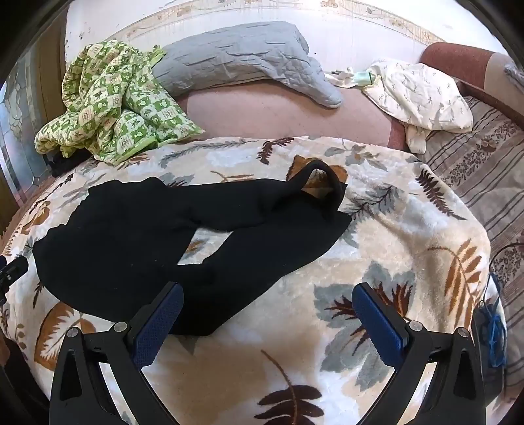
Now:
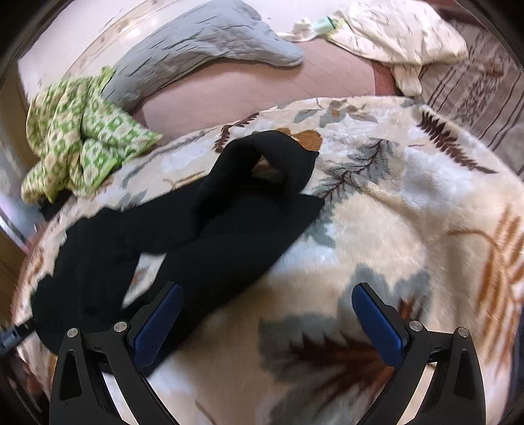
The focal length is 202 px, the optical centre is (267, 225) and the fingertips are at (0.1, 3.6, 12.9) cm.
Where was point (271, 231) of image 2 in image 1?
[319, 230]
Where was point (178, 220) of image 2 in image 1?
[242, 207]
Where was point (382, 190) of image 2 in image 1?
[388, 219]
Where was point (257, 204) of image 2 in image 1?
[307, 210]
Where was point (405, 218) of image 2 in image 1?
[401, 239]
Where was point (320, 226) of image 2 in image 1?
[348, 234]
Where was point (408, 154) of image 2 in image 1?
[409, 199]
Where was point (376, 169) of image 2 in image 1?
[385, 205]
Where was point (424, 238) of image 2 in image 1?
[412, 252]
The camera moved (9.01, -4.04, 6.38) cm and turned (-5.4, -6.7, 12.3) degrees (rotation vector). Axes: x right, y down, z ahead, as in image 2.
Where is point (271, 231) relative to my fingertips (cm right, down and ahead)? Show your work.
In image 1: (319, 230)
Lens distortion: small
With the camera's turn undone = (319, 230) rotated by (5.4, 6.7, -12.3) degrees = (343, 197)
Parallax in x = 343 - 271 = 72 px
Pixels from centre = 343 - 267 = 76 px
Depth = (focal length * move right - pixels from centre * move ahead) / parallax = (202 * 9.01 - 76 * 6.38) / 72 = (1820.02 - 484.88) / 72 = 1335.14 / 72 = 18.5 cm
Right of the camera = (x - centre x) * depth / focal length = (271 - 267) * 18.5 / 202 = 0.4 cm
Down from the camera = (y - centre y) * depth / focal length = (231 - 225) * 18.5 / 202 = 0.5 cm
From the fingertips = (right, down, depth) - fingertips = (0.4, 0.5, 18.5) - (0.1, 3.6, 12.9) = (0.3, -3.1, 5.6) cm
If I closed now, would that point be between the fingertips? no
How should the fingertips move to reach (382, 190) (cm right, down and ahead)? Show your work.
In image 1: (388, 219)
Lens distortion: too large to triangulate
Depth by eye ≈ 18.3 cm
Right of the camera ≈ 11.9 cm
Down from the camera ≈ -3.7 cm
From the fingertips = (right, down, depth) - fingertips = (11.9, -3.7, 18.3) - (0.1, 3.6, 12.9) = (11.8, -7.3, 5.4) cm
If I closed now, would that point be between the fingertips? no
